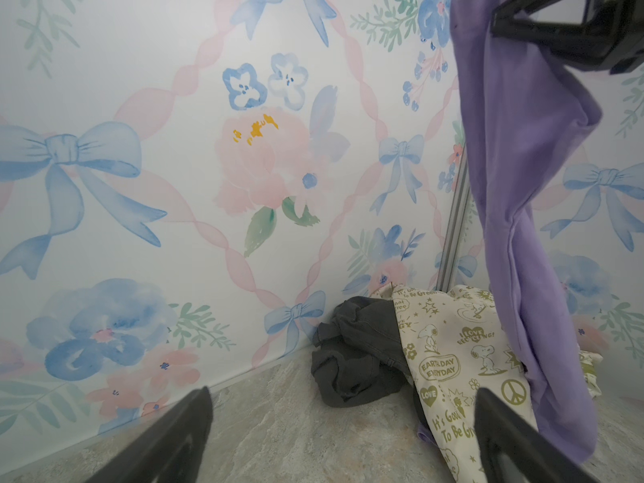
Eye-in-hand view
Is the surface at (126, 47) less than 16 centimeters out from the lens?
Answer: Nope
